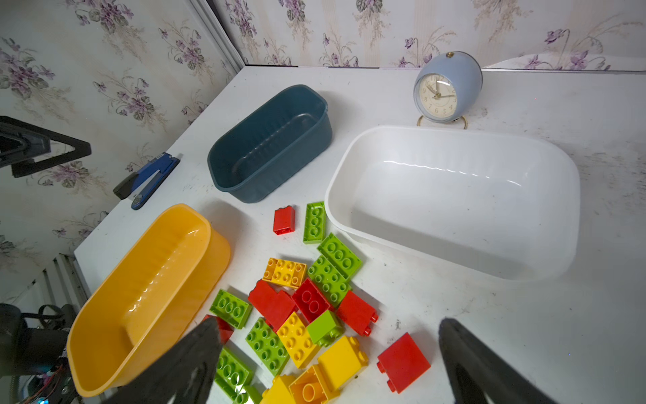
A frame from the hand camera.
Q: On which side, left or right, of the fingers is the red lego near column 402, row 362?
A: right
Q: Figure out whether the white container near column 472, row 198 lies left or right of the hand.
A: right
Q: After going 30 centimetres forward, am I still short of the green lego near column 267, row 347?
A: no
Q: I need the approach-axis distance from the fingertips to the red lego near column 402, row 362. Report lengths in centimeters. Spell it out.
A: six centimetres
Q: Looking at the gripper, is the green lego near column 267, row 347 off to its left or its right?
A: left
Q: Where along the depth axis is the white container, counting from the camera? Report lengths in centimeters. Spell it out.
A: thirty centimetres
